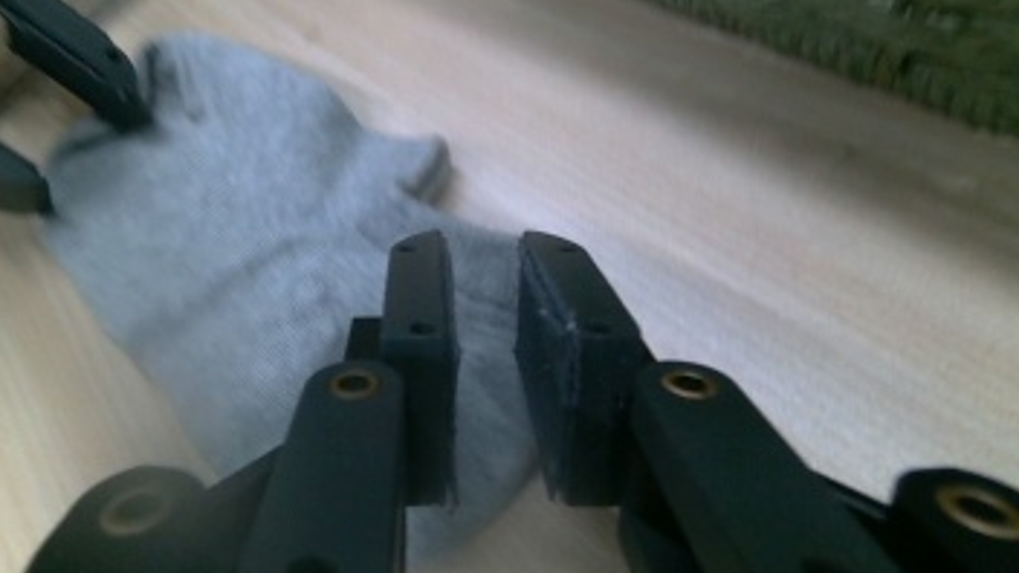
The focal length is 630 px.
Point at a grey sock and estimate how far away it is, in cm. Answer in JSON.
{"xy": [238, 209], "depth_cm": 14.6}
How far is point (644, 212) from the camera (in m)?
0.12
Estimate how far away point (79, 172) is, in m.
0.18
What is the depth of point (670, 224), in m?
0.12
